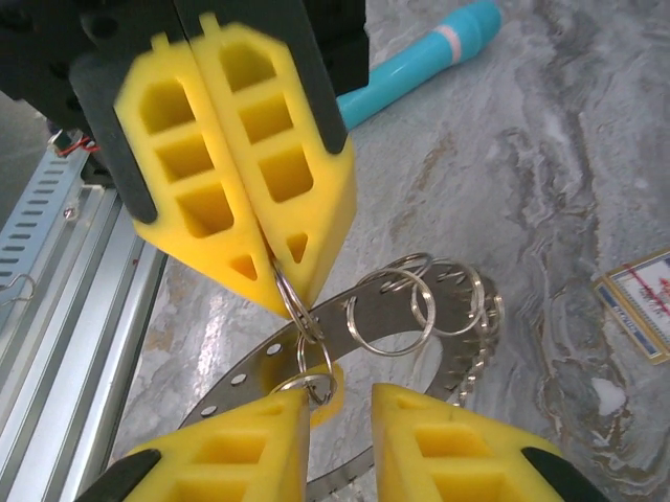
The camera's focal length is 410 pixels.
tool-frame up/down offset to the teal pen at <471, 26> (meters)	up by 0.100
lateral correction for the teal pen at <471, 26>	right
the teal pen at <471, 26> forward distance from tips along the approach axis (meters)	0.353
